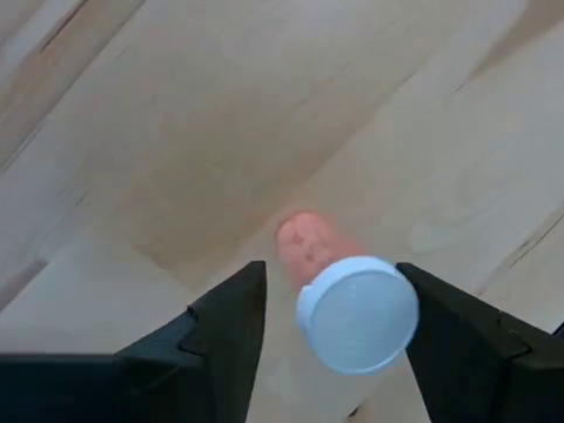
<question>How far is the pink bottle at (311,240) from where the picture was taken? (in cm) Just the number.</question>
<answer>14.0</answer>
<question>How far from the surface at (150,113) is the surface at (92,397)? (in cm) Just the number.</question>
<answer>10.8</answer>
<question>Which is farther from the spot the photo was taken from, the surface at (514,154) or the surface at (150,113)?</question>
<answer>surface at (514,154)</answer>
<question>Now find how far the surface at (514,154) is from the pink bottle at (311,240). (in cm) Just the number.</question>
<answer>9.4</answer>
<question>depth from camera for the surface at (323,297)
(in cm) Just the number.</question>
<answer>7.6</answer>
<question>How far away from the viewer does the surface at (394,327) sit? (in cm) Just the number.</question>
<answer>8.0</answer>
